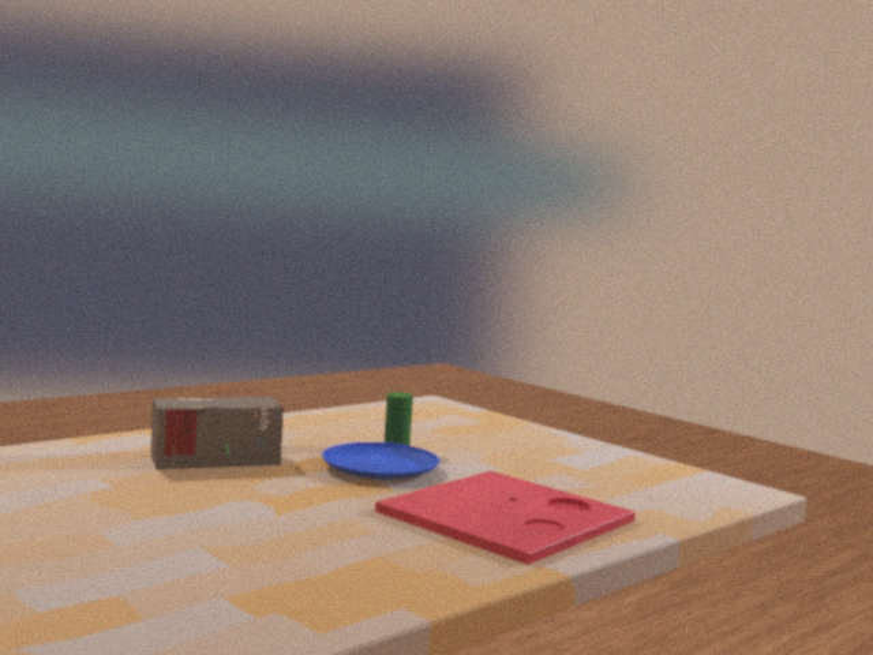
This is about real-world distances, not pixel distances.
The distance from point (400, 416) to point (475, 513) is 256 mm.
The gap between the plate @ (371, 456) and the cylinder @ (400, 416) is 7 mm.
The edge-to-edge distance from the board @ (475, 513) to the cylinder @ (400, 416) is 130 mm.
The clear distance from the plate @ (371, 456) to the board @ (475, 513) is 35 mm.
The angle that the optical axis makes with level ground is 7°.
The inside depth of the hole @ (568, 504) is 6 mm.
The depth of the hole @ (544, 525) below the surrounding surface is 3 mm.
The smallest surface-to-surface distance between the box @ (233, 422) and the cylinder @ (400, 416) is 135 mm.
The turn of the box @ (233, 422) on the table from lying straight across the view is 21°.
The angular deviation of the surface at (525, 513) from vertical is 88°.
